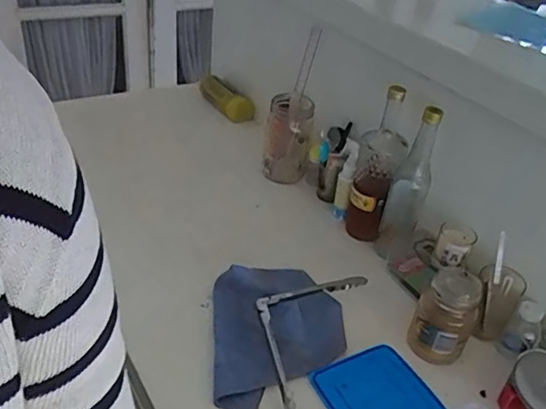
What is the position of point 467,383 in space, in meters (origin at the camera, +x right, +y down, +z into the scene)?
(0.268, 0.247, 0.739)

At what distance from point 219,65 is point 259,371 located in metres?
0.86

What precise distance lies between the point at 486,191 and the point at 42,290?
0.68m

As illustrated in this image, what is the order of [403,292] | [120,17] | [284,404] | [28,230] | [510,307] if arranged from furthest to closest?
1. [120,17]
2. [403,292]
3. [510,307]
4. [284,404]
5. [28,230]

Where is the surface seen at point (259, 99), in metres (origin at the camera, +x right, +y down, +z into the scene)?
(-0.031, -0.237, 1.210)

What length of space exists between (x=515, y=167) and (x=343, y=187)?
316 millimetres

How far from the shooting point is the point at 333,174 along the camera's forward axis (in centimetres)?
99.1

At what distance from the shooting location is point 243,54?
4.022 feet

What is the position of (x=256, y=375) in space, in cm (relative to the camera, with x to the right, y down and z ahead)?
(-2.1, 22.4, 70.2)

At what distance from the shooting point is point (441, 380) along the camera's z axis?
2.459 feet

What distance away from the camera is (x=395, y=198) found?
894 mm

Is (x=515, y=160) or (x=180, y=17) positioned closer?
(x=515, y=160)

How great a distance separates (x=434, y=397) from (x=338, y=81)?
584 millimetres

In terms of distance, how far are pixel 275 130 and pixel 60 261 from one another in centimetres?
85.0

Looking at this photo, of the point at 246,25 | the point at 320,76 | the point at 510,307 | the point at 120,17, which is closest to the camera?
the point at 510,307

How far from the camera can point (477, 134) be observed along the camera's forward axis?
0.75m

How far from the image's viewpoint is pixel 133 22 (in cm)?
200.1

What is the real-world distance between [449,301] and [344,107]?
18.61 inches

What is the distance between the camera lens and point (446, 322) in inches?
28.05

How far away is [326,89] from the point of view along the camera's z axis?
106.2 centimetres

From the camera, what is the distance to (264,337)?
0.73 metres

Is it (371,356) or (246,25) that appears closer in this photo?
(371,356)
